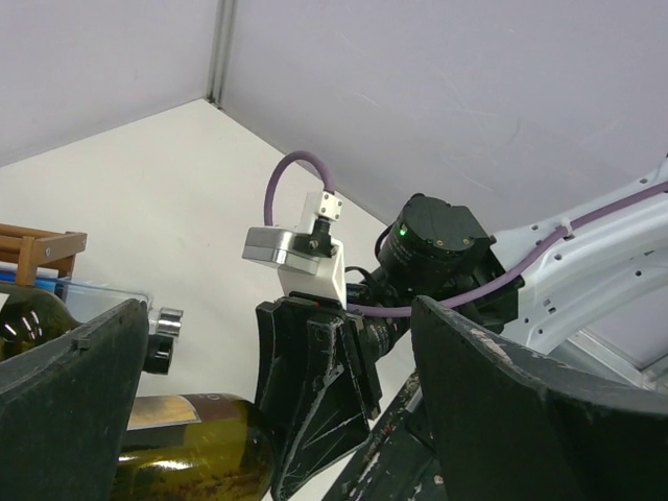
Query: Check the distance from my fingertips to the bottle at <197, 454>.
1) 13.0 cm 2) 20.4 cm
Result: 1) 13.0 cm
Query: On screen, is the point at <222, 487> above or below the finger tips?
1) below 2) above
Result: 1) below
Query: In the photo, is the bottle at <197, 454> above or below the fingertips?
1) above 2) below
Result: 2) below
